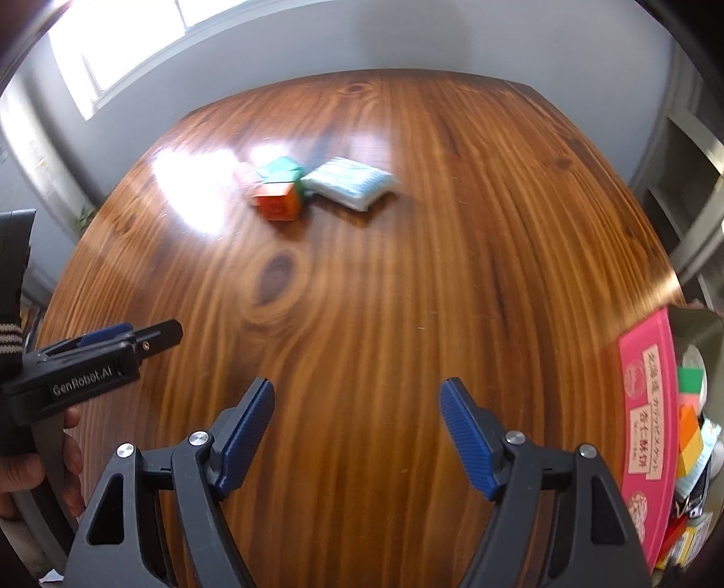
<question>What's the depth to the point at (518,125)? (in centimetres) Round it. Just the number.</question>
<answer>30</answer>
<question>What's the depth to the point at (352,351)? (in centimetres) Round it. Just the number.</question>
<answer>17</answer>
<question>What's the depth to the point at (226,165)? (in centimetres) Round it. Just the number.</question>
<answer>31</answer>
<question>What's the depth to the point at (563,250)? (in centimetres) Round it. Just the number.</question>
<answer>19</answer>
